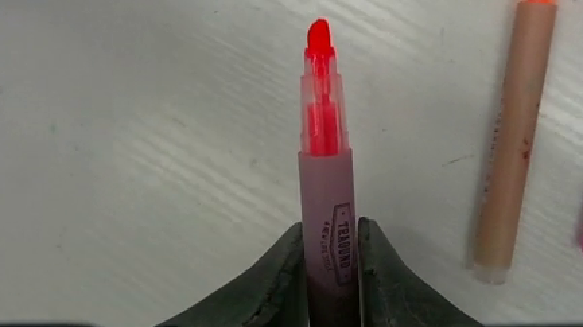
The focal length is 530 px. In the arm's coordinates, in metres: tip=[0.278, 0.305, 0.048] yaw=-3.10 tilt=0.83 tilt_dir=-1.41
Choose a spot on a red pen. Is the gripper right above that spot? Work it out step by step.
Red pen: pixel (327, 202)
Where the gripper would land: (342, 225)
Gap right in the image ≈ 0.006 m (measured in the arm's xy plane; from this camera angle, the point appears left of the landing spot)
Gap up in the image ≈ 0.014 m
Image right, in the arm's axes = (cos(yaw), sin(yaw)) = (cos(-3.10), sin(-3.10)) = (-0.999, -0.042)
Image up, in the arm's axes = (-sin(yaw), cos(yaw)) = (0.042, -0.999)
Move = gap right × image right + gap up × image up = 0.006 × (-0.999, -0.042) + 0.014 × (0.042, -0.999) = (-0.005, -0.014) m
Goal = tip + move = (0.278, 0.305) + (-0.005, -0.014) = (0.273, 0.291) m
Length of the move = √((-0.005)² + (-0.014)²) = 0.015 m
Lined up (within 0.02 m)? 0.015 < 0.02, so yes
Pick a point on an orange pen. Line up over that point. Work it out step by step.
Orange pen: pixel (519, 109)
Where the gripper would land: (342, 225)
Gap right in the image ≈ 0.050 m
Gap up in the image ≈ 0.034 m
Image right, in the arm's axes = (cos(yaw), sin(yaw)) = (cos(-3.10), sin(-3.10)) = (-0.999, -0.042)
Image up, in the arm's axes = (-sin(yaw), cos(yaw)) = (0.042, -0.999)
Move = gap right × image right + gap up × image up = 0.050 × (-0.999, -0.042) + 0.034 × (0.042, -0.999) = (-0.049, -0.036) m
Goal = tip + move = (0.278, 0.305) + (-0.049, -0.036) = (0.229, 0.269) m
Length of the move = √((-0.049)² + (-0.036)²) = 0.061 m
Lined up before the move (within 0.02 m)? 0.061 ≥ 0.02, so no
